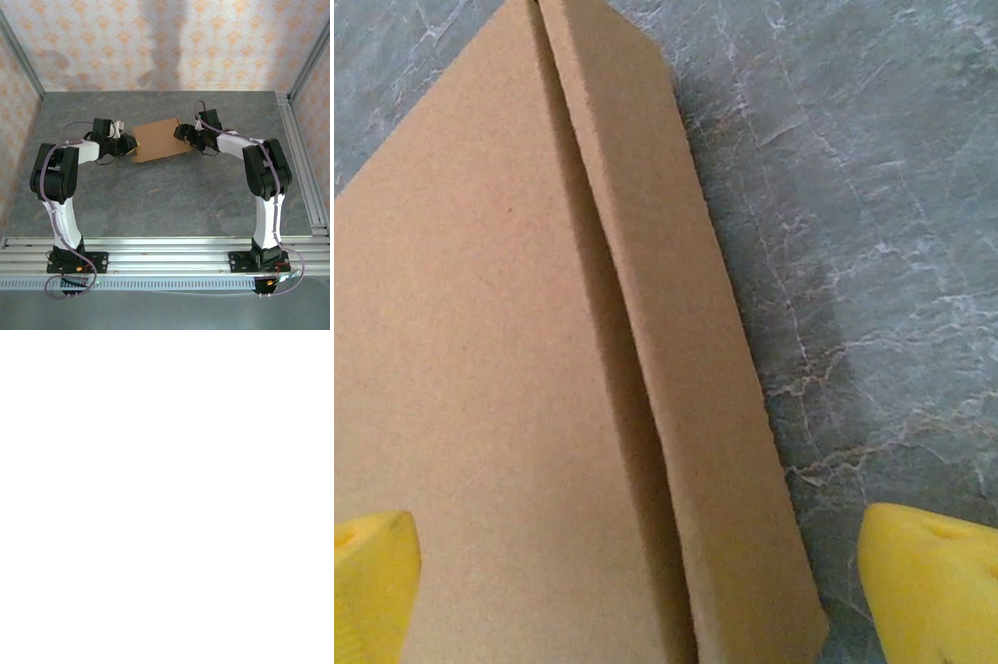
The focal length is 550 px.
The gripper tips — how far from the lid at (447, 400)? (in inches)
2.4 inches

